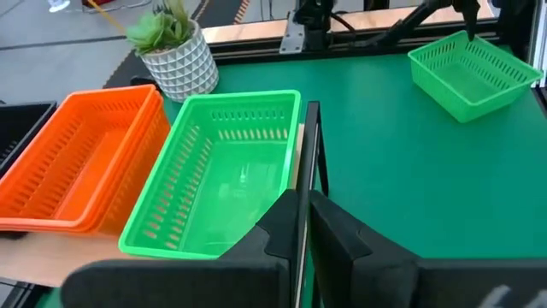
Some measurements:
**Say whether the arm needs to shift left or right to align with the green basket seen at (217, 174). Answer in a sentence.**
Relative to the gripper, the green basket seen at (217, 174) is on the left.

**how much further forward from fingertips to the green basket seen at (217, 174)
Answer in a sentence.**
In the pointing direction, the distance still to close between the jaws and the green basket seen at (217, 174) is 16.9 centimeters.

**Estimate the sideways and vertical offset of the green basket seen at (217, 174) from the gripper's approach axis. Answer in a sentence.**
The alignment correction needed for the green basket seen at (217, 174) in the tool frame is 7.2 centimeters to the left and 6.2 centimeters down.

